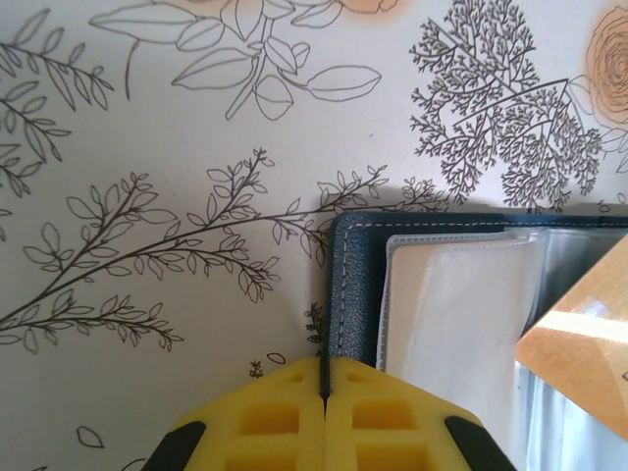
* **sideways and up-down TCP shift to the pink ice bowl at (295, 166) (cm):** No pink ice bowl visible
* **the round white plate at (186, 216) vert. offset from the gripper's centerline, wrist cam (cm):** No round white plate visible
